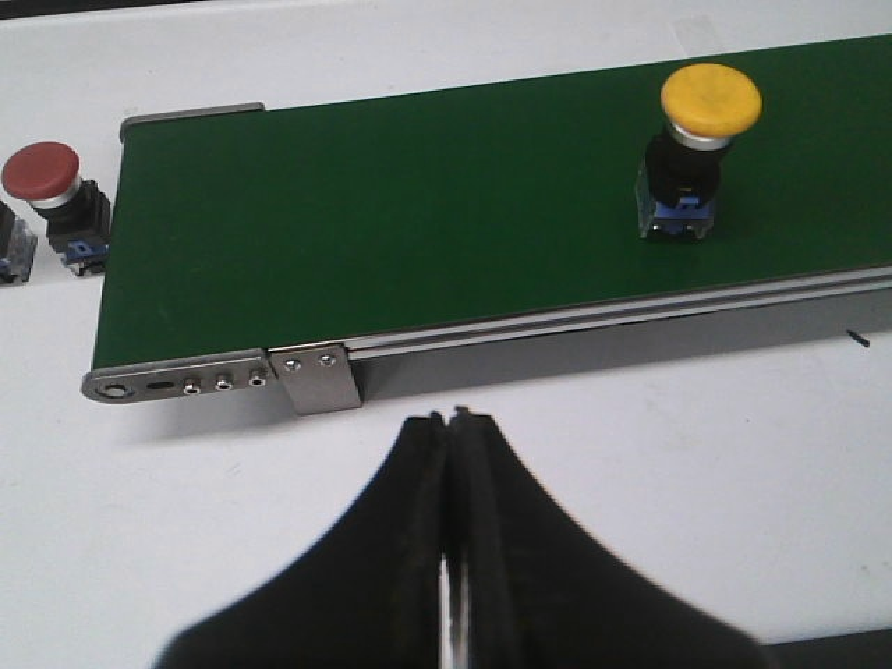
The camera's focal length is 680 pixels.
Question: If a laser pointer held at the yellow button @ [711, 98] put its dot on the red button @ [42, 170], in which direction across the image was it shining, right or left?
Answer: left

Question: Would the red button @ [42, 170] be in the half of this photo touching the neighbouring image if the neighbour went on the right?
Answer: no

